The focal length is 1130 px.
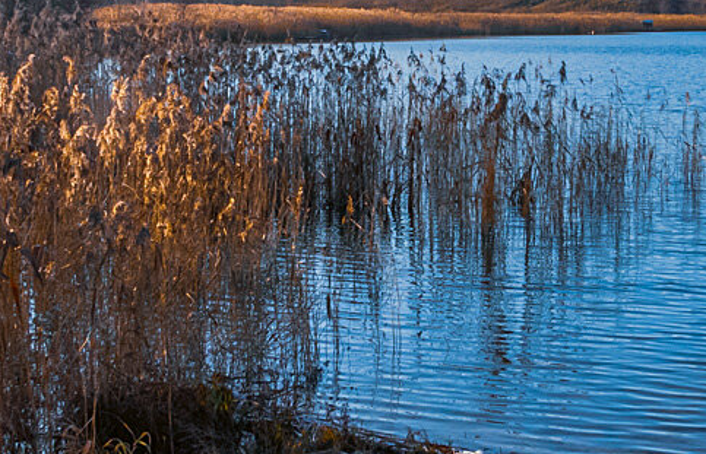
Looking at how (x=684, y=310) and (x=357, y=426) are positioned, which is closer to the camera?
(x=357, y=426)

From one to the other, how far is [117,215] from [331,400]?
1.83 meters

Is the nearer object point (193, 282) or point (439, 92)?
point (193, 282)

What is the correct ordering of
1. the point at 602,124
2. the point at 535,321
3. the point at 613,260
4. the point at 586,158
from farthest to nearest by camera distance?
the point at 602,124 > the point at 586,158 > the point at 613,260 > the point at 535,321

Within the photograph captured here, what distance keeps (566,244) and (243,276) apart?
6034 millimetres

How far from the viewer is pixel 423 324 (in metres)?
8.77

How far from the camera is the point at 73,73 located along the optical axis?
10.6m

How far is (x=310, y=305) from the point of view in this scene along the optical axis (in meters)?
7.79

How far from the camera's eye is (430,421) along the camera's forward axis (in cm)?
647

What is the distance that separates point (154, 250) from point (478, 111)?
8.36m

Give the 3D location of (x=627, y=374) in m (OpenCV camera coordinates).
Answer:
(1.79, 0.96, 7.31)

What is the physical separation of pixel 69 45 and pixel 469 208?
16.3 feet

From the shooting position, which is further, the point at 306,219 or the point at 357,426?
the point at 306,219

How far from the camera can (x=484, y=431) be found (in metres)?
6.29

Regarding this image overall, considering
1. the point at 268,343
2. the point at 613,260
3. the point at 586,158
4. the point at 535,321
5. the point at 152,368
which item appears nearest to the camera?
the point at 152,368

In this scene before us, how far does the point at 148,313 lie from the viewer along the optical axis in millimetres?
5537

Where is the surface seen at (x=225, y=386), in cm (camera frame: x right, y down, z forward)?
(-63, 80, 581)

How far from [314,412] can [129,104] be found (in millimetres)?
2580

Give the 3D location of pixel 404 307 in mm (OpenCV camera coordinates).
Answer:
(428, 655, 9332)

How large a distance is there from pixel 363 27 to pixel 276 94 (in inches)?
1697

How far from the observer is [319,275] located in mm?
10568

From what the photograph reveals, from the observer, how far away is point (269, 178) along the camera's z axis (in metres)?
10.5

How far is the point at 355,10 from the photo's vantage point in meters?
68.0
